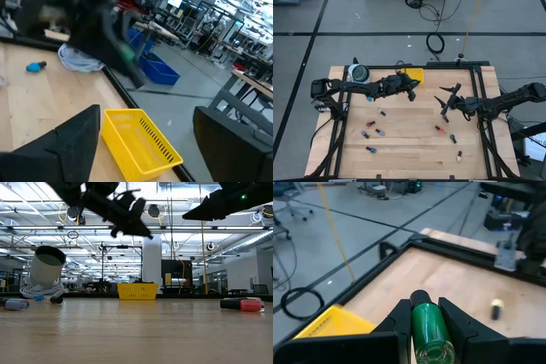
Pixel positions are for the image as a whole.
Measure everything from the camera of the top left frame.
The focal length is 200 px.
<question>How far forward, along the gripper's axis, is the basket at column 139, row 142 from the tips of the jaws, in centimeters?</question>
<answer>27.5 centimeters</answer>
